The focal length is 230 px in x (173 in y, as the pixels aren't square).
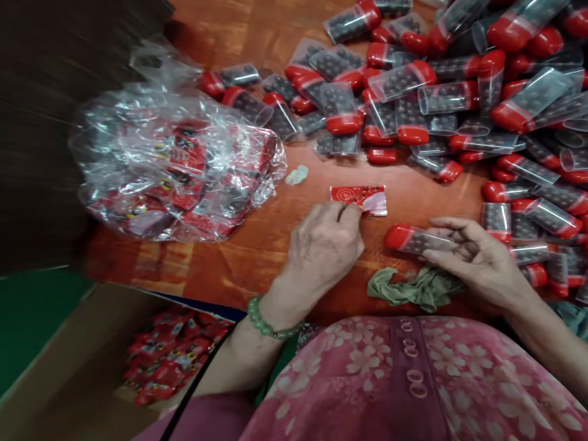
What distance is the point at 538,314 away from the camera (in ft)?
0.52

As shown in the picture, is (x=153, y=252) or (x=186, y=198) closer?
(x=186, y=198)

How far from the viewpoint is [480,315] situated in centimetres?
25.5

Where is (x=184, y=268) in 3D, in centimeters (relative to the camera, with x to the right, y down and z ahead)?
(-12.8, 7.8, 36.4)

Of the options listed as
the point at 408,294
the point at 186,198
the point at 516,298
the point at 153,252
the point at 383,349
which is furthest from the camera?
the point at 153,252

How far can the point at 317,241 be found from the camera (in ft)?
0.73

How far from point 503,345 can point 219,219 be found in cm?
35.5

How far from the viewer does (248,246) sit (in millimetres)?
337

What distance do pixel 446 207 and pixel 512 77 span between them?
197mm

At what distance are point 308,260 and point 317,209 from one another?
6.8 centimetres

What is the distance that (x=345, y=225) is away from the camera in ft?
0.73

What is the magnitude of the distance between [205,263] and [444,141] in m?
0.36

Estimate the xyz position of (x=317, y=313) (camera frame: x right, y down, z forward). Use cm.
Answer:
(3.1, 16.0, 32.2)

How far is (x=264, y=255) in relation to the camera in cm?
33.2

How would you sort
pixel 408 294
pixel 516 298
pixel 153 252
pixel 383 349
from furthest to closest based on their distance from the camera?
pixel 153 252 → pixel 408 294 → pixel 383 349 → pixel 516 298

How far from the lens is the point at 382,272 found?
28.3 cm

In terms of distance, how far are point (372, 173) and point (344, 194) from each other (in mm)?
52

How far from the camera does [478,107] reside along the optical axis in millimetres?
187

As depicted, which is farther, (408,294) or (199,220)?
(199,220)

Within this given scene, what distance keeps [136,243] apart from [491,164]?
0.47 meters

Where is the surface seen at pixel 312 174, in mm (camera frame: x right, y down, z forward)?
(23, -78, 304)

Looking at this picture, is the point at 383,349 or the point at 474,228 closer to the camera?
the point at 474,228

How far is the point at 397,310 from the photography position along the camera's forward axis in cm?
28.7
